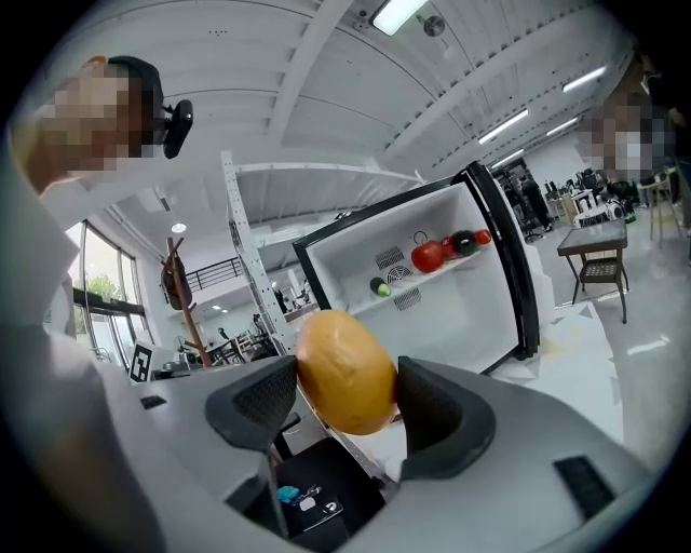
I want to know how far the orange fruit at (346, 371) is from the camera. 9.4 centimeters.
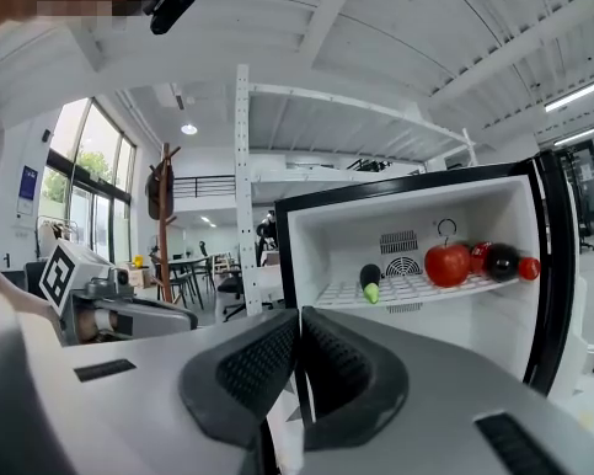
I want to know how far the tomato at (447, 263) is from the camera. 24.7 centimeters.
